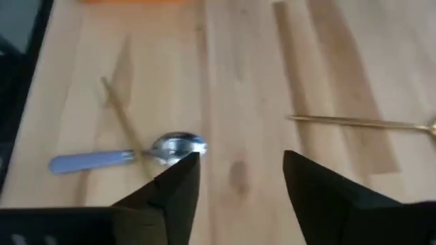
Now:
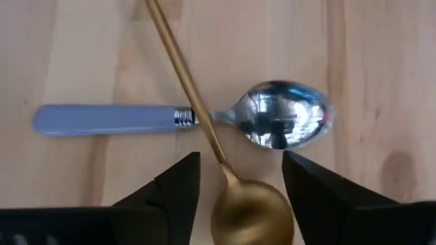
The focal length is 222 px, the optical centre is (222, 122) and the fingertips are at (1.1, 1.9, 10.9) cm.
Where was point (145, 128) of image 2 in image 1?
[109, 163]
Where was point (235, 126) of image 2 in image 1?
[155, 157]
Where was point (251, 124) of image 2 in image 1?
[164, 155]
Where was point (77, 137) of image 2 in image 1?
[73, 171]
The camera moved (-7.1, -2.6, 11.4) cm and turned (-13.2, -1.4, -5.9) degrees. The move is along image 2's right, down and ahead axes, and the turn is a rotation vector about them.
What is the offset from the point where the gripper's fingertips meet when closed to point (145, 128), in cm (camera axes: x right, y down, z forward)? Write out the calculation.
In image 1: (109, 163)
Lens distortion: small, but there's too little parallax to triangulate reliably
Depth by eye: about 11.7 cm
Right of the camera = (x - centre x) * depth / focal length = (145 - 222) * 11.7 / 222 = -4.1 cm
Down from the camera = (y - centre y) * depth / focal length = (128 - 122) * 11.7 / 222 = 0.3 cm
Offset = (right, down, depth) - fingertips = (-4.1, 0.3, 11.7) - (1.1, 1.9, 10.9) = (-5.2, -1.6, 0.8) cm
Between the fingers? no
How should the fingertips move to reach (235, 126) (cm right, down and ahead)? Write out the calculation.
In image 1: (155, 157)
Lens distortion: small
With the camera's turn undone = (155, 157) rotated by (13.2, 1.4, 5.9) degrees = (161, 99)
Disparity in x = 161 - 235 = -74 px
Pixels from centre = 161 - 222 = -61 px
Depth = (focal length * move right - pixels from centre * move ahead) / disparity = (222 * (-7.1) - (-61) * 11.4) / (-74) = (-1576.2 - (-695.4)) / (-74) = -880.8 / (-74) = 11.9 cm
Right of the camera = (x - centre x) * depth / focal length = (235 - 222) * 11.9 / 222 = 0.7 cm
Down from the camera = (y - centre y) * depth / focal length = (126 - 122) * 11.9 / 222 = 0.2 cm
Offset = (right, down, depth) - fingertips = (0.7, 0.2, 11.9) - (1.1, 1.9, 10.9) = (-0.4, -1.7, 1.0) cm
Between the fingers? no
